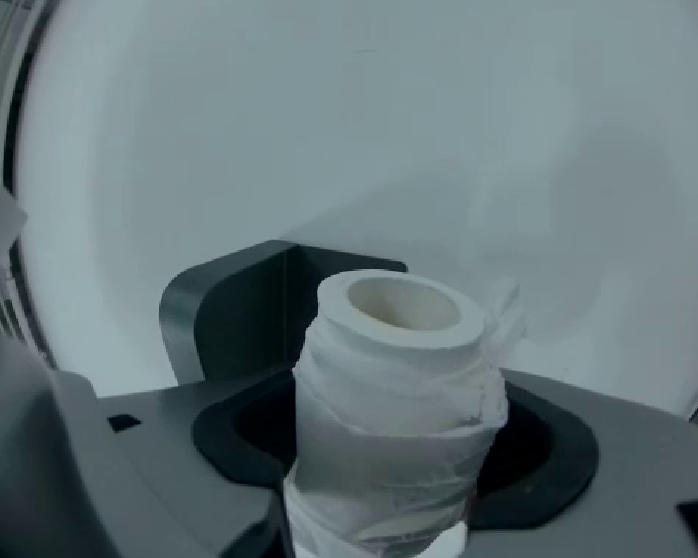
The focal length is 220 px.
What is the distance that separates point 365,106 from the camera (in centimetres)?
11.2

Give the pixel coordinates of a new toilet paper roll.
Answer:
(396, 392)

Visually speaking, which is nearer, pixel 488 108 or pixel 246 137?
pixel 488 108

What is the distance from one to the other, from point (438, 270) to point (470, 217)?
41 millimetres

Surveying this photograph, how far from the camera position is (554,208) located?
0.103 meters

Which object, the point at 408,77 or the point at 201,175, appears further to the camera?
the point at 201,175

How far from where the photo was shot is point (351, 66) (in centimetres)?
10.4

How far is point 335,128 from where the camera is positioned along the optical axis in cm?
12.1

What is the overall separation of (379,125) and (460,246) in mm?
92

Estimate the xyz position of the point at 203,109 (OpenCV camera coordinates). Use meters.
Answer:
(-0.122, -0.128, 0.137)

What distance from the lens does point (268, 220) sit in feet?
0.506

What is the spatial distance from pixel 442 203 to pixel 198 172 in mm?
187

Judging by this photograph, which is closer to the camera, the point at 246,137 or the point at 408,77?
the point at 408,77

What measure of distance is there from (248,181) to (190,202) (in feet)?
0.205

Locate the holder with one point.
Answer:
(227, 304)

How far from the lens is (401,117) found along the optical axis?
4.30 inches

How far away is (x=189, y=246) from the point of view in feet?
0.585

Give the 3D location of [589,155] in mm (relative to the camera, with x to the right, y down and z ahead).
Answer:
(160, -81, 81)

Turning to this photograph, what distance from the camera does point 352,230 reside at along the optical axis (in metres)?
0.143
